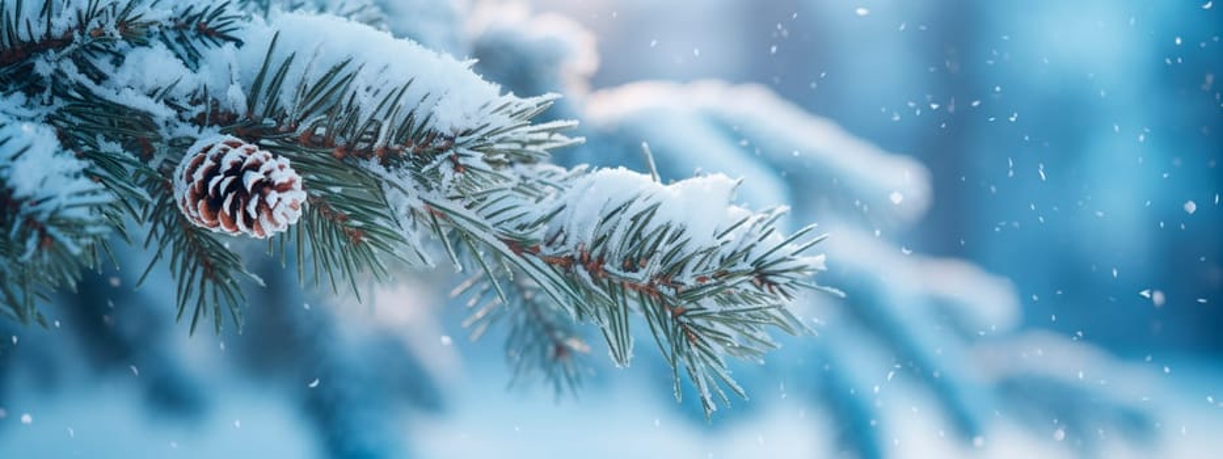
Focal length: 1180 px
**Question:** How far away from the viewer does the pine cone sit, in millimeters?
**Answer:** About 450 millimeters

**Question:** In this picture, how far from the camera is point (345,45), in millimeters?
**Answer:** About 485 millimeters

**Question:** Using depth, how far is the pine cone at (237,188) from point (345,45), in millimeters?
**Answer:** About 77 millimeters

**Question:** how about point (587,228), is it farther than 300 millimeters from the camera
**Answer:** Yep

